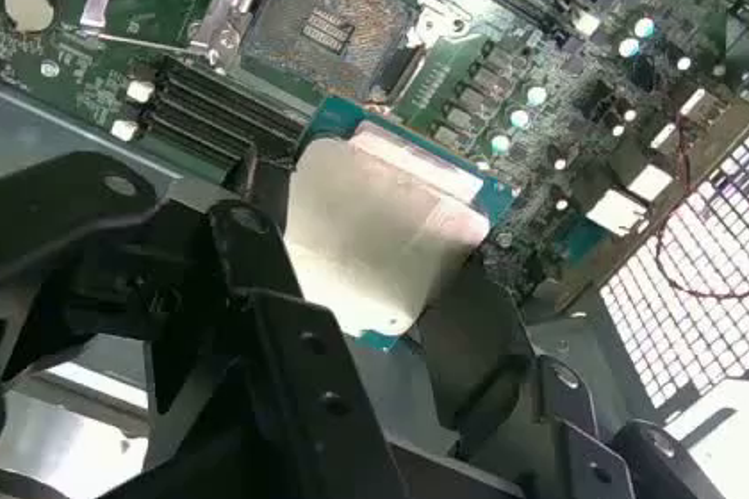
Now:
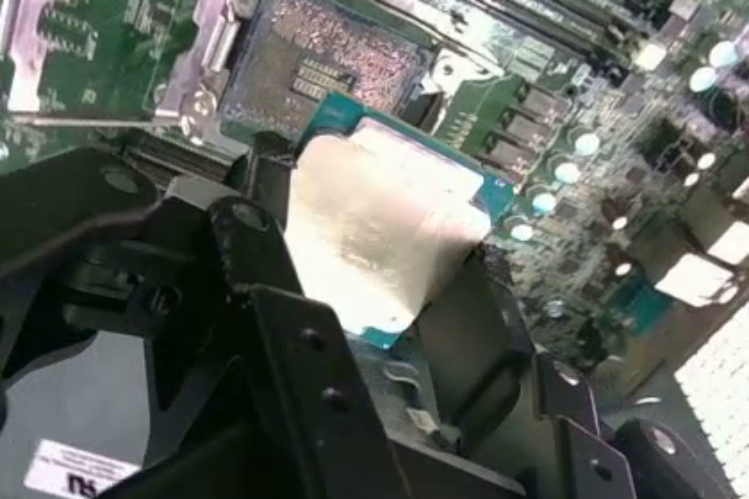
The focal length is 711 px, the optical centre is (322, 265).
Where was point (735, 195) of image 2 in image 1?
[652, 145]
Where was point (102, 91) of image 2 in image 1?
[144, 24]
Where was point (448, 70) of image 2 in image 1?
[429, 25]
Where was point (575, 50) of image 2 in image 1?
[530, 17]
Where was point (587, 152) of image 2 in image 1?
[536, 103]
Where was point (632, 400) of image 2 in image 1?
[565, 314]
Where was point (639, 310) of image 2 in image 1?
[574, 243]
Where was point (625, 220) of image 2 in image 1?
[564, 162]
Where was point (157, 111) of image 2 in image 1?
[191, 42]
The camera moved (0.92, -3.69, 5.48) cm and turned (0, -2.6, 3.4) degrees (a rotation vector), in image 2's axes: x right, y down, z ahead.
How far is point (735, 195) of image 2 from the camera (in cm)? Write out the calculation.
Same point in image 1: (652, 145)
Lens distortion: small
With the camera's turn undone = (652, 145) rotated by (0, 2.6, -3.4) degrees = (684, 122)
Shift in y = 122 - 195 = -73 px
Pixels from centre = 122 - 265 = -143 px
Depth = (focal length * move down - pixels from centre * move ahead) / shift = (711 * (-3.69) - (-143) * 5.48) / (-73) = (-2623.59 - (-783.64)) / (-73) = -1839.95 / (-73) = 25.2 cm
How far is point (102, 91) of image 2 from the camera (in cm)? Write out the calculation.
Same point in image 1: (144, 24)
Lens distortion: small
With the camera's turn undone = (144, 24) rotated by (0, 2.6, -3.4) degrees = (164, 36)
Shift in x = 164 - 102 = 62 px
Pixels from centre = 164 - 322 = -158 px
Depth = (focal length * move right - pixels from centre * move ahead) / shift = (711 * 0.92 - (-158) * 5.48) / 62 = (654.12 - (-865.84)) / 62 = 1519.96 / 62 = 24.5 cm
